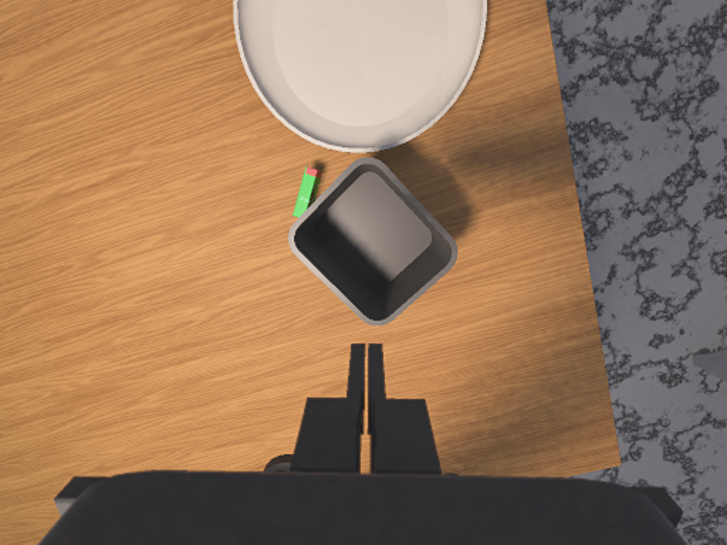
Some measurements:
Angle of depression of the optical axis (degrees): 76
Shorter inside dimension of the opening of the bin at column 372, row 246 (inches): 4.3
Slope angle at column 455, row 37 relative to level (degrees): 24
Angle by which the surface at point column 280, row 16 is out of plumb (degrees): 89
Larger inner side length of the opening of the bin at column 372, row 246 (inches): 4.9
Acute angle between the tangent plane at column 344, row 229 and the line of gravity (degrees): 90
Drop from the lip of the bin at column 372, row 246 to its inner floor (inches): 4.5
